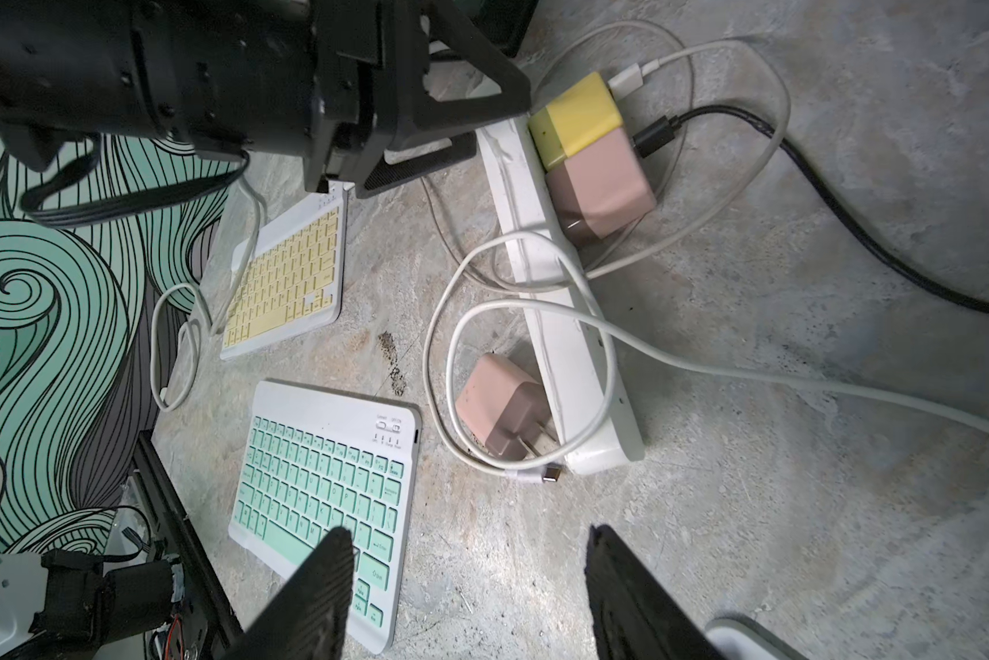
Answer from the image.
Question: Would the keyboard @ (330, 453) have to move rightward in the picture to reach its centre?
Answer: yes

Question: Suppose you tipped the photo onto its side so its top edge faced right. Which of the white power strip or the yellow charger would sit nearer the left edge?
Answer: the white power strip

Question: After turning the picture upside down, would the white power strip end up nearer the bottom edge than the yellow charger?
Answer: no

